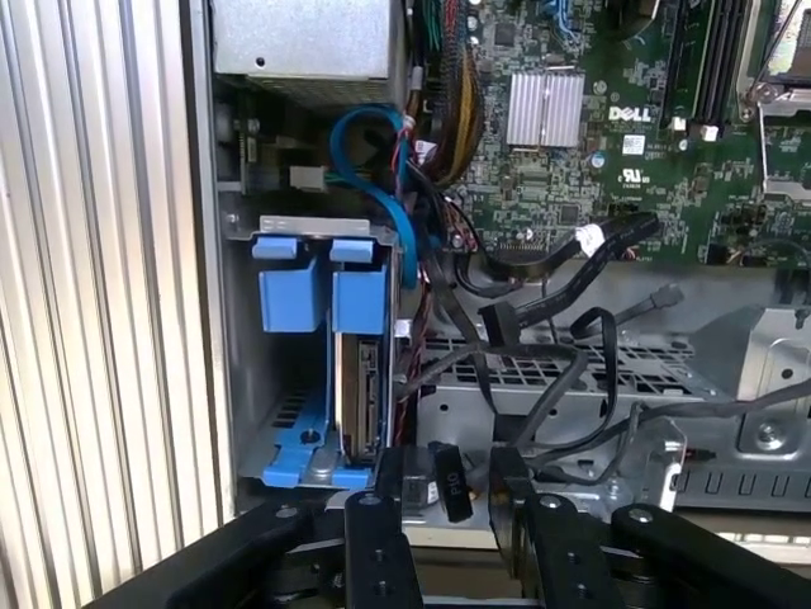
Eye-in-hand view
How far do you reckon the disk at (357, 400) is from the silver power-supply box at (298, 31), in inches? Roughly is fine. 6 in.
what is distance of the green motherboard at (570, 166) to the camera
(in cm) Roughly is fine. 32 cm.
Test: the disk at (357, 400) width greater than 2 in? No.
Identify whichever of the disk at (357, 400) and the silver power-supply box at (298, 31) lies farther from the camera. The disk.
